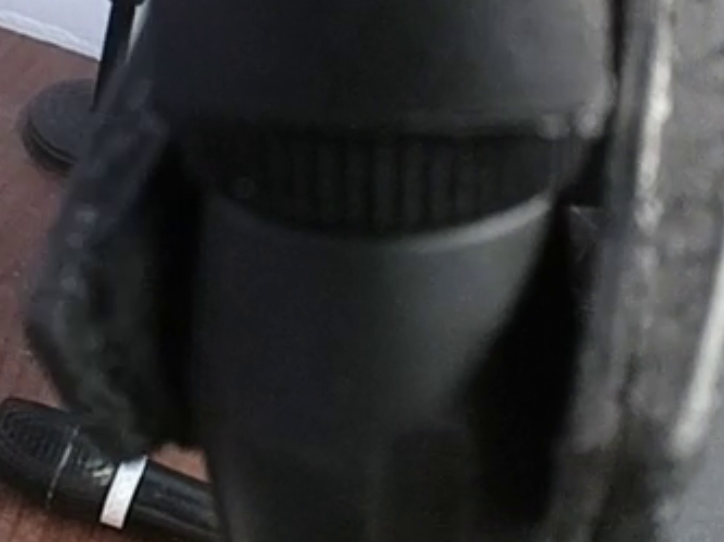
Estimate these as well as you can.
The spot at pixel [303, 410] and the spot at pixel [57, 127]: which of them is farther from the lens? spot at pixel [57, 127]
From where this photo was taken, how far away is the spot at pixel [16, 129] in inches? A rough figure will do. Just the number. 19
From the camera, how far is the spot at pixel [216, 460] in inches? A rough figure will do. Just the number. 2
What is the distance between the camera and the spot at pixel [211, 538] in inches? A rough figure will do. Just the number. 12
